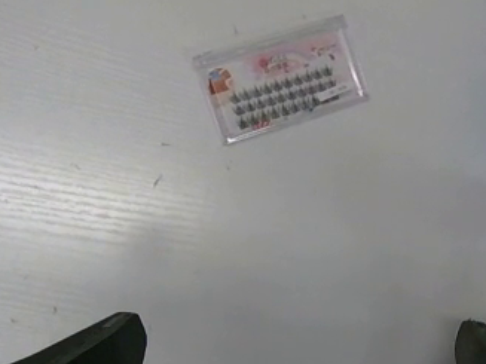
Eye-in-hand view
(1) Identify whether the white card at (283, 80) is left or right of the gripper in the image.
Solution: left
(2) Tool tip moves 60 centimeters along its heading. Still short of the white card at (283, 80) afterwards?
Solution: No.
